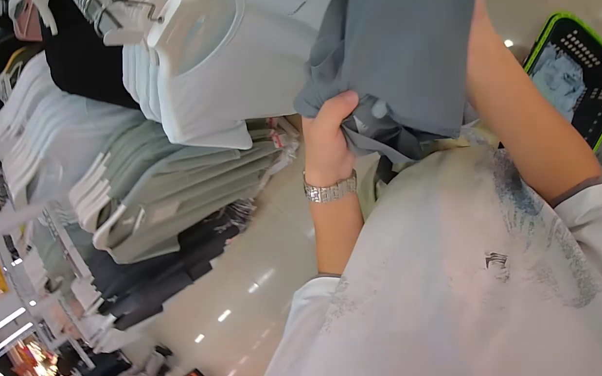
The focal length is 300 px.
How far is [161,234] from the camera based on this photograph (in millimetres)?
859

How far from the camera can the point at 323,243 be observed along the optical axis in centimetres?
38.1

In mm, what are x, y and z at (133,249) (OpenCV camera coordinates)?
(-499, 174, 772)

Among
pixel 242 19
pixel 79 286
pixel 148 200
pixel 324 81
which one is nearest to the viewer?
pixel 324 81

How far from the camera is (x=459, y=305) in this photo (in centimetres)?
17.8

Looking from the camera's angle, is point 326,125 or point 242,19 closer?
point 326,125

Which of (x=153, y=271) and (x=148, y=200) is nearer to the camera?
(x=148, y=200)

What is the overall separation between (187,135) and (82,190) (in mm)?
347

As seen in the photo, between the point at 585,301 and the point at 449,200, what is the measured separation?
168 millimetres

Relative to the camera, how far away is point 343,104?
0.827ft

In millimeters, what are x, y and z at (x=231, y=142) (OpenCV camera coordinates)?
(-162, -105, 673)

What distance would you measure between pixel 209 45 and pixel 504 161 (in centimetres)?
44.4

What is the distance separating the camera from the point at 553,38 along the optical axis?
74.4cm

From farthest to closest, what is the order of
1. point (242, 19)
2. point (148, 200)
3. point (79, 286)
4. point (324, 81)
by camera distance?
point (79, 286) → point (148, 200) → point (242, 19) → point (324, 81)

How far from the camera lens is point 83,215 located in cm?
57.2

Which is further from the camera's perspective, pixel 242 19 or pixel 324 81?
pixel 242 19

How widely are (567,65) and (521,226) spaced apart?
3.546 ft

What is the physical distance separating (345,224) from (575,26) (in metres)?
1.07

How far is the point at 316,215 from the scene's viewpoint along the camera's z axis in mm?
364

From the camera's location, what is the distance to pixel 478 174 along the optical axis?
277 mm

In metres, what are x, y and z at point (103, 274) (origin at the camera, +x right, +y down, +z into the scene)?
(-0.684, 0.286, 0.832)

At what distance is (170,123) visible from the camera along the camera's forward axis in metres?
0.48

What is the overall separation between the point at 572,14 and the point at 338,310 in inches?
44.53
